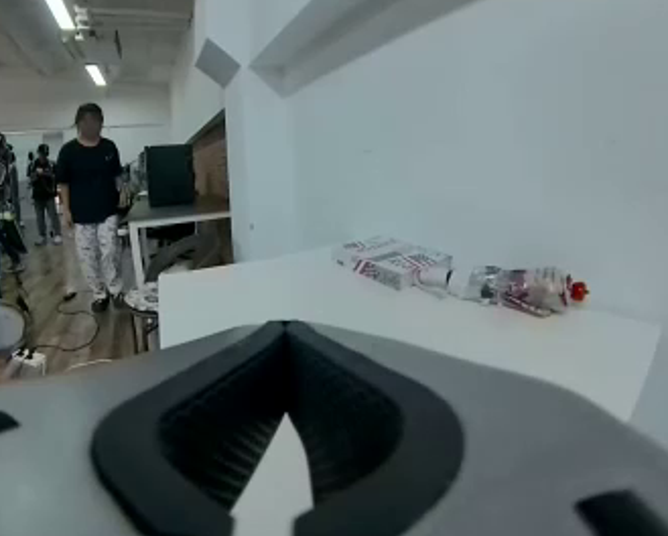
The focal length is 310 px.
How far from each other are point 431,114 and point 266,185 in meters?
0.85

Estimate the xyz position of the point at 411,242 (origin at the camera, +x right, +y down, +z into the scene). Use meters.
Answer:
(0.201, -0.061, 0.807)

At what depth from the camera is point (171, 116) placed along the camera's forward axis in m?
4.05

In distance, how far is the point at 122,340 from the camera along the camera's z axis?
1.70m

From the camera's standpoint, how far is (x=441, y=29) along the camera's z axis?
520 millimetres

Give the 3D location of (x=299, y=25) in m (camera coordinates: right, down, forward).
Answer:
(-0.089, -0.762, 0.764)

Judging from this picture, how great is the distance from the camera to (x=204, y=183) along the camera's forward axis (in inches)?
130.68

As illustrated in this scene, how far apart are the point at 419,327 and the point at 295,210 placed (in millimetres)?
969

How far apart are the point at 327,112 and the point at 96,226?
2063 millimetres

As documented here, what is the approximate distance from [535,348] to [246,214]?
1.21 m

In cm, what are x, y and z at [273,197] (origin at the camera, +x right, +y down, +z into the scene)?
(-26.9, -30.5, 131.9)

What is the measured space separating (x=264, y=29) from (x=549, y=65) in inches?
38.15

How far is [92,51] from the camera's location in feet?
8.57

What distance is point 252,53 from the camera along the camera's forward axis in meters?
1.03

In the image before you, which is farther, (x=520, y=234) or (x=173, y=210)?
(x=173, y=210)

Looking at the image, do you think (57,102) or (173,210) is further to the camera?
(57,102)

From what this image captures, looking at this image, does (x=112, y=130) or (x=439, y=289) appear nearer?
(x=439, y=289)

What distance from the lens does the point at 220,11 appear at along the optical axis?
0.96 meters

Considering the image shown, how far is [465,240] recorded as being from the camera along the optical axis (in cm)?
66.1

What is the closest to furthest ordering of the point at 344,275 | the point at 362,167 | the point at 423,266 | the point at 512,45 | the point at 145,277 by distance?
the point at 512,45, the point at 423,266, the point at 344,275, the point at 362,167, the point at 145,277

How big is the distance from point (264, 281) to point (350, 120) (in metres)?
0.55

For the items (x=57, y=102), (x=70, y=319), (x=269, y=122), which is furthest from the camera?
(x=57, y=102)

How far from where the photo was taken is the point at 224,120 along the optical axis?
2115 mm
